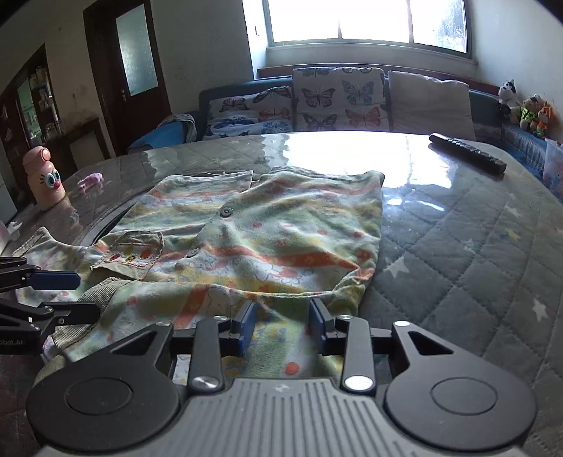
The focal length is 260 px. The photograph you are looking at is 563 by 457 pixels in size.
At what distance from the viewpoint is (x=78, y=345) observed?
14.5cm

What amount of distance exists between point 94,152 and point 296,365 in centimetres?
309.6

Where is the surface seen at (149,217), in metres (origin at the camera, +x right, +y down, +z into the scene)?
(-0.171, -0.034, 0.313)

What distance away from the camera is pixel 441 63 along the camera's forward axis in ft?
5.43

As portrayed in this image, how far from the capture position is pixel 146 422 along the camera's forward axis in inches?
1.52

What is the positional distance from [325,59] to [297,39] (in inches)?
15.64

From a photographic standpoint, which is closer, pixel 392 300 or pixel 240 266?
pixel 392 300

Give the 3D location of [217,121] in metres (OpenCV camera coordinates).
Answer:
(-0.427, -0.832, 1.611)

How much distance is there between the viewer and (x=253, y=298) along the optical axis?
6.85 inches

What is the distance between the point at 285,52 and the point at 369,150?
2.23 metres

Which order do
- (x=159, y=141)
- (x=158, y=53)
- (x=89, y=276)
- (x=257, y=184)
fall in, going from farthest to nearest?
1. (x=158, y=53)
2. (x=159, y=141)
3. (x=257, y=184)
4. (x=89, y=276)

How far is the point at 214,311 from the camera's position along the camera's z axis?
0.17 metres

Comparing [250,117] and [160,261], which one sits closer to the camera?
[160,261]

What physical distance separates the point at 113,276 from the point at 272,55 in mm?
2494

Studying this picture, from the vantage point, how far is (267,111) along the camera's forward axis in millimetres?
1565

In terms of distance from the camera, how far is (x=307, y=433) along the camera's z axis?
0.04 metres

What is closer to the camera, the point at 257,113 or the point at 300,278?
the point at 300,278

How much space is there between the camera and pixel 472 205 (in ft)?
0.83

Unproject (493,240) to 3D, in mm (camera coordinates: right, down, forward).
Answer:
(218, -3, 201)

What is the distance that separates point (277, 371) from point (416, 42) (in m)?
2.82

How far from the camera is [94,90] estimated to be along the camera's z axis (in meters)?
1.80

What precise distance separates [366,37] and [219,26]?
4.509 ft

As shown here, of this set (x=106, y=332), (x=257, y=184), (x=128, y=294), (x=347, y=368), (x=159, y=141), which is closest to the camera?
(x=347, y=368)
